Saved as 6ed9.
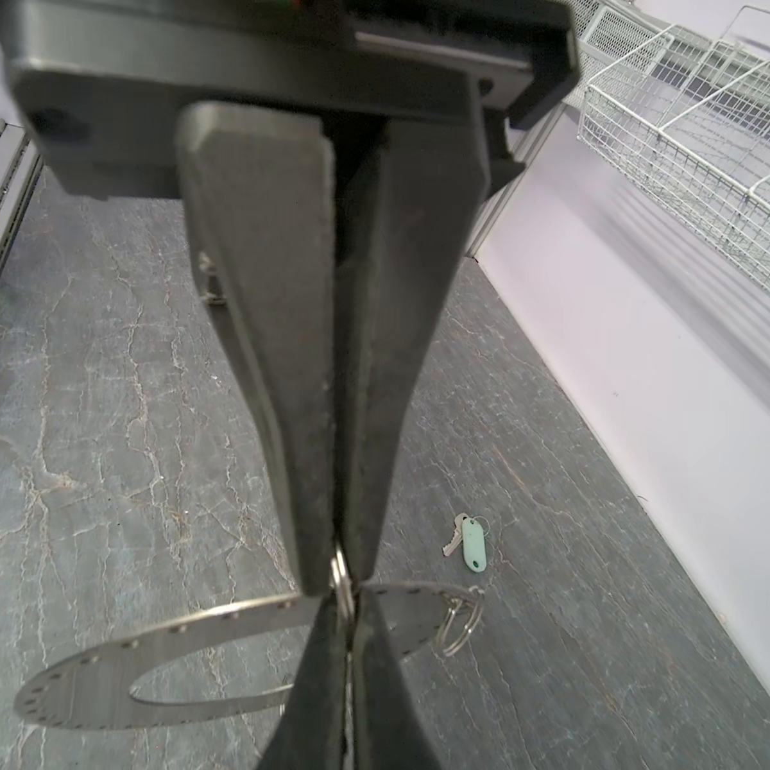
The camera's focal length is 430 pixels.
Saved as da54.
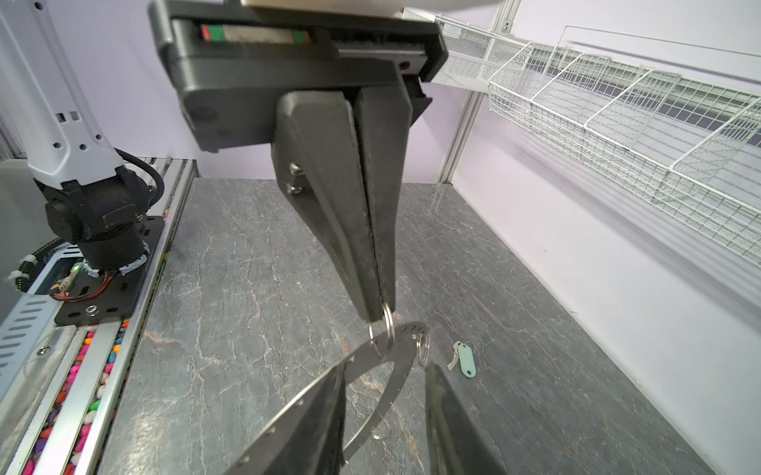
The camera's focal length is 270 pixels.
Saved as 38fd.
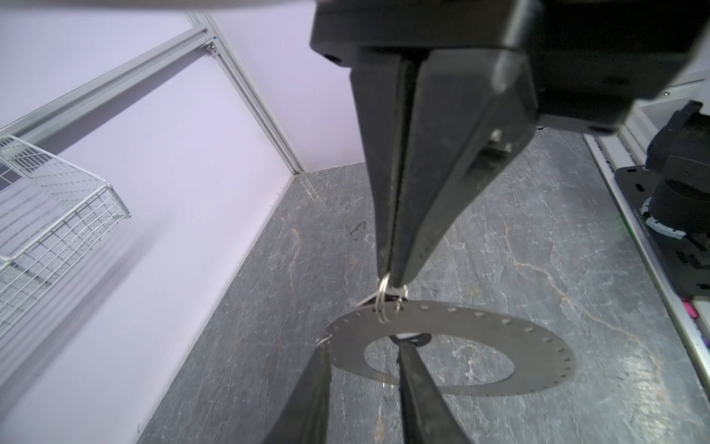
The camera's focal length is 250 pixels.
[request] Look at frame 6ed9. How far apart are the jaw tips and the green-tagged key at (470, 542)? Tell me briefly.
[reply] The Euclidean distance from the gripper fingertips to the green-tagged key at (470, 542) is 35.0 cm.
